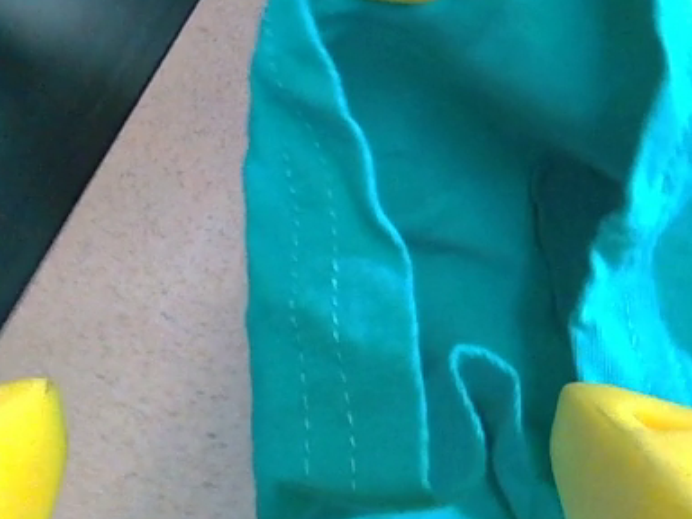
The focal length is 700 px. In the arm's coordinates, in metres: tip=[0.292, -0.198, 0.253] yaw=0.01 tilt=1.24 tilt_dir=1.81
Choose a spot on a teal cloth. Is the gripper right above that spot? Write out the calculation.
Teal cloth: pixel (591, 92)
Where the gripper would land: (308, 421)
Offset right in the picture ≈ 0.045 m
Offset up in the picture ≈ 0.050 m
Picture right, in the arm's axes = (cos(yaw), sin(yaw)) = (cos(0.01), sin(0.01)) = (1.000, 0.010)
Picture up, in the arm's axes = (-sin(yaw), cos(yaw)) = (-0.010, 1.000)
Move = offset right · picture right + offset up · picture up = 0.045 · (1.000, 0.010) + 0.050 · (-0.010, 1.000) = (0.044, 0.050) m
New position = tip + move = (0.292, -0.198) + (0.044, 0.050) = (0.336, -0.148) m
Distance to move = √(0.044² + 0.050²) = 0.067 m
Lined up (within 0.02 m)? 0.067 ≥ 0.02, so no
